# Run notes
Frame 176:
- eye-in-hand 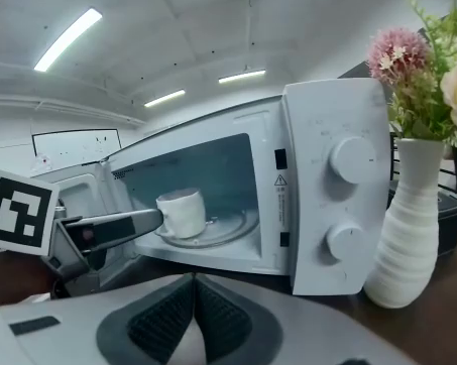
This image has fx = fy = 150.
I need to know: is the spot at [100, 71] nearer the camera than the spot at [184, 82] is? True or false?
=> True
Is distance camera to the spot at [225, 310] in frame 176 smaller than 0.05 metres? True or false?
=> False
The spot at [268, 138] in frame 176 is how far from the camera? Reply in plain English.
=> Approximately 0.17 metres.
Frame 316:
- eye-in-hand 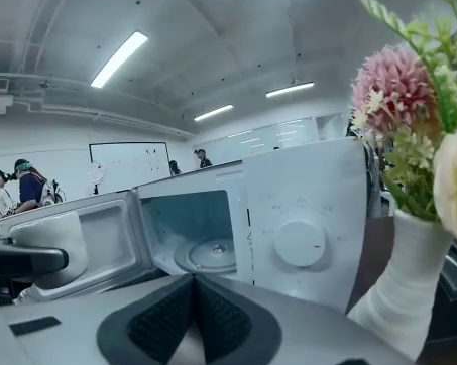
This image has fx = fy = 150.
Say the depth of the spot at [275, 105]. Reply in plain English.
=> Approximately 4.46 metres.
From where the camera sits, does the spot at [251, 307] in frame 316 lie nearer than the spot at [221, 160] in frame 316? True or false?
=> True
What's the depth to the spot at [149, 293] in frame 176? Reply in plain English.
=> That's 0.06 metres.
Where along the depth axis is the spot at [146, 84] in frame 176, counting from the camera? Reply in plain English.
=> Approximately 3.78 metres.
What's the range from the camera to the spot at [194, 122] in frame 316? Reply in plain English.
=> Looks like 5.27 metres.
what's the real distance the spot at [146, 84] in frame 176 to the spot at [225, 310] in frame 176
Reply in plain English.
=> Straight line: 5.35 metres.
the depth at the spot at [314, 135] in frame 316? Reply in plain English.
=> I'd say 4.19 metres.
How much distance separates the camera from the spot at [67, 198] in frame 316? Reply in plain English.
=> About 1.81 metres.
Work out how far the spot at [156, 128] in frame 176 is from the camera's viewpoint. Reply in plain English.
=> Somewhere near 4.76 metres.
